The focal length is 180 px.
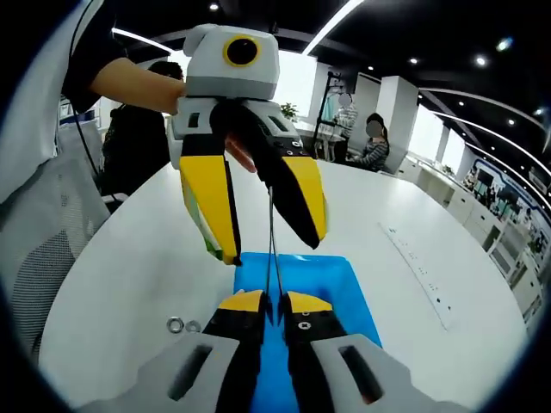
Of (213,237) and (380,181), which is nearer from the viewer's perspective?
(213,237)

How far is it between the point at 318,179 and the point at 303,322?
74 mm

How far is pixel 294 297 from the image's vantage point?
100 mm

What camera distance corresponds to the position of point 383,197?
52.5 centimetres

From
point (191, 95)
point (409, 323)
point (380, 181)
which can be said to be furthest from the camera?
point (380, 181)

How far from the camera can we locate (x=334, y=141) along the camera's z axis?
212.9 cm

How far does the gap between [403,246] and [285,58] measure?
4595mm

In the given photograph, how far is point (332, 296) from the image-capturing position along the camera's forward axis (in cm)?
19.2

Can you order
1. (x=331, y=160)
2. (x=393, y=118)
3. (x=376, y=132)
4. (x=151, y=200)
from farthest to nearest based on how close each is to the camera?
(x=393, y=118)
(x=331, y=160)
(x=376, y=132)
(x=151, y=200)

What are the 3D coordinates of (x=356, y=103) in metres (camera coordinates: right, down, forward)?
(1.982, -2.625, 3.606)

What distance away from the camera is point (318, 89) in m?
3.578

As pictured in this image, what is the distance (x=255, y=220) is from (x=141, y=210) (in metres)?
0.224

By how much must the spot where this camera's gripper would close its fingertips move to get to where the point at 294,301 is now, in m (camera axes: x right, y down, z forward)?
(0.006, -0.010, -0.031)

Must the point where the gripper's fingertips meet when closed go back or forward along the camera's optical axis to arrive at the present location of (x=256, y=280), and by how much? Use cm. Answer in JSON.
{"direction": "forward", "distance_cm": 6.3}

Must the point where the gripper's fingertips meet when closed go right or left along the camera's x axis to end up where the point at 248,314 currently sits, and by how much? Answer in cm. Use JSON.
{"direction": "left", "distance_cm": 1.8}

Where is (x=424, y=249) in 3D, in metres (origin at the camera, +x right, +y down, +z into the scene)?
(0.338, 0.091, 0.308)

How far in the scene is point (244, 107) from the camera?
0.121 metres

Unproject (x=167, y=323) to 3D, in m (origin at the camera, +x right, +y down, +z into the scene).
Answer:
(-0.112, 0.116, 0.135)

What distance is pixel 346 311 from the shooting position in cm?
16.0

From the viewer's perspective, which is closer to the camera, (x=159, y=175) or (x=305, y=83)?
(x=159, y=175)

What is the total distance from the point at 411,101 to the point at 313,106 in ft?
8.078

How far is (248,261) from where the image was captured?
6.80 inches

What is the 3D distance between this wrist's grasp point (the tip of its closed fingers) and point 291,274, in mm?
69

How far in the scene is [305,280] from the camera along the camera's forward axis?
0.200 meters

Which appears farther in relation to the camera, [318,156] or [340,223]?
[318,156]

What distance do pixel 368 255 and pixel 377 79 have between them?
509.7 cm

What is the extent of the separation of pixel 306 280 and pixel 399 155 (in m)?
2.257
